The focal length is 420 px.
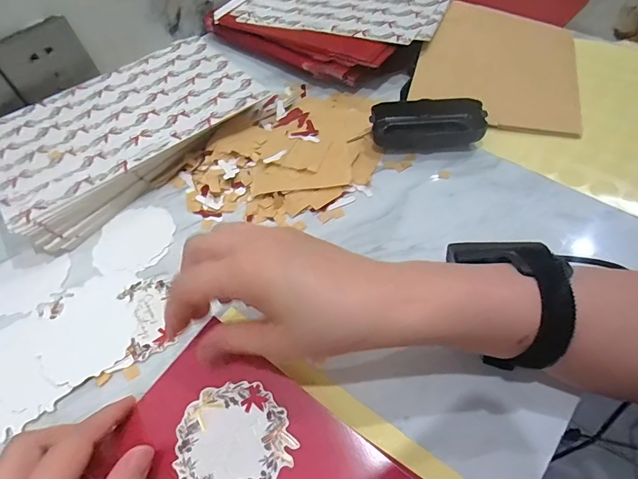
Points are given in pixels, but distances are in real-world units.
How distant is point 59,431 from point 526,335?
0.275 m

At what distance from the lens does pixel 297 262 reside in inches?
8.93

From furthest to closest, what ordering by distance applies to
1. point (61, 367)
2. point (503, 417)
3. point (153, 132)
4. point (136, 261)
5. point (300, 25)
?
point (300, 25)
point (153, 132)
point (136, 261)
point (61, 367)
point (503, 417)

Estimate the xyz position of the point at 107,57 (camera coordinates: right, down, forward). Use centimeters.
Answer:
(-25.0, -21.7, 51.5)

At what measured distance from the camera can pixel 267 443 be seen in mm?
262

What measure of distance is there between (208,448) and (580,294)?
0.256 metres

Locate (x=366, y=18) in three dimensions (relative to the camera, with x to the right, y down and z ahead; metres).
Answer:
(0.059, -0.268, 0.499)

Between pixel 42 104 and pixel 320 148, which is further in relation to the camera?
pixel 42 104

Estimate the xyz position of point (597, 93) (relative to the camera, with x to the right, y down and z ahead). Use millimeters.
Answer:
(301, -158, 429)

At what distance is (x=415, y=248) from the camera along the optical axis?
350mm

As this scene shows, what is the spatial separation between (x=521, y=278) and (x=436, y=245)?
117 millimetres

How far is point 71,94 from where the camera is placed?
0.478m

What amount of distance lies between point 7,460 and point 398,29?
49.2 centimetres

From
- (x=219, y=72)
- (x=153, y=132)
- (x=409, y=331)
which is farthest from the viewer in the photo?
(x=219, y=72)

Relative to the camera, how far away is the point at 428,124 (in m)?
0.425

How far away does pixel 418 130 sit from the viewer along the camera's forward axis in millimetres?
423

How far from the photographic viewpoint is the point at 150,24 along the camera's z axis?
0.542 m

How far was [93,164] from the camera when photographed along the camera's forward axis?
1.319 ft

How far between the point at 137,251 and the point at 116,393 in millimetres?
127

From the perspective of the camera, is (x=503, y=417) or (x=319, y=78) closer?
(x=503, y=417)

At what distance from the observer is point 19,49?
0.455 metres

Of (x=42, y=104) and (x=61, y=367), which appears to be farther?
(x=42, y=104)

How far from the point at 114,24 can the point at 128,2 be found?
3.2 centimetres
